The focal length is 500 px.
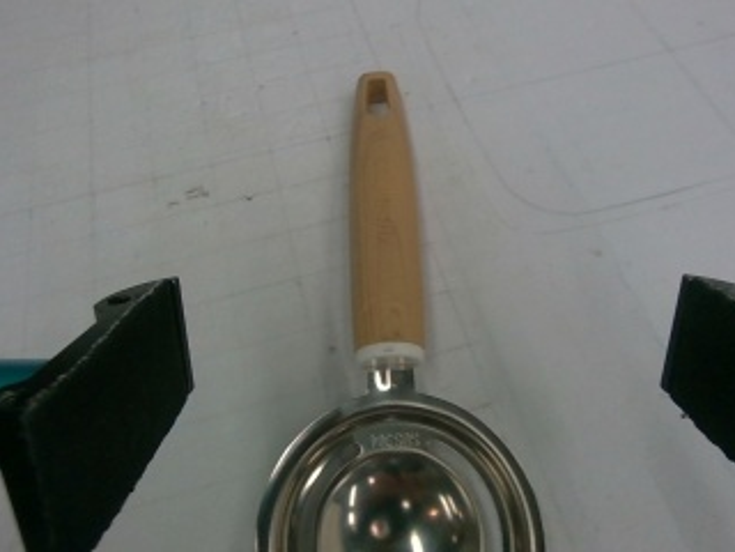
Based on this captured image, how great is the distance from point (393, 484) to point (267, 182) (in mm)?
118

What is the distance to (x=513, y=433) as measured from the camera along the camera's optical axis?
0.480ft

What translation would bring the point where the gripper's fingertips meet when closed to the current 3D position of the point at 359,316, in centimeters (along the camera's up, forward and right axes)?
(-0.6, 3.6, -1.2)

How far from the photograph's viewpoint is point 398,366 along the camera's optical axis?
0.475 ft

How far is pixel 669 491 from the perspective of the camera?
13.7cm

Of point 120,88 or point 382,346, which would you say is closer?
point 382,346

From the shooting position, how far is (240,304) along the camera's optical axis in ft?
0.56

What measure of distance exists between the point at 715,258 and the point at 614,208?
3.7 centimetres

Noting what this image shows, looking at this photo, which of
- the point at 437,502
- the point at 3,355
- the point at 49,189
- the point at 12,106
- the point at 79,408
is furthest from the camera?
the point at 12,106

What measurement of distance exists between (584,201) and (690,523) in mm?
106

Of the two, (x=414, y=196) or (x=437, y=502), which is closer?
(x=437, y=502)

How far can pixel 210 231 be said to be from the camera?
0.602 ft

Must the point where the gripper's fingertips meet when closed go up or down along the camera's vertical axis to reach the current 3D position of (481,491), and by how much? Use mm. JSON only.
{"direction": "down", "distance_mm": 50}

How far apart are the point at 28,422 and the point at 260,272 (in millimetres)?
122

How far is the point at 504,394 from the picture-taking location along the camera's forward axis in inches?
5.97

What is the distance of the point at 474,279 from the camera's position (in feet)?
0.56

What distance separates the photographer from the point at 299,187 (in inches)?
7.49

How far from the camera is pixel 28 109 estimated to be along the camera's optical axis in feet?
0.71

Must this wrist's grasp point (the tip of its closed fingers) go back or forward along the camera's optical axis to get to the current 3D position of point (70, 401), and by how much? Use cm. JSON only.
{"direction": "back", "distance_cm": 5.3}

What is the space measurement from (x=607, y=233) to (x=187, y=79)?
18.4cm

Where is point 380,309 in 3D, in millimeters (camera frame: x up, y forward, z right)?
(-10, 147, 4)

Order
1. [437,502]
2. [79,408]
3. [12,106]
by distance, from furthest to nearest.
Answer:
[12,106] → [437,502] → [79,408]

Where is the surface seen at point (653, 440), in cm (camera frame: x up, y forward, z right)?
(-4.8, 14.3, 8.3)

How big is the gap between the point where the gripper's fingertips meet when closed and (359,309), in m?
0.04

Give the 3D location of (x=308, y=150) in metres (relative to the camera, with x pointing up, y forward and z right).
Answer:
(0.050, 0.198, -0.023)

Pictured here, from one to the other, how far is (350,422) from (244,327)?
0.165 ft
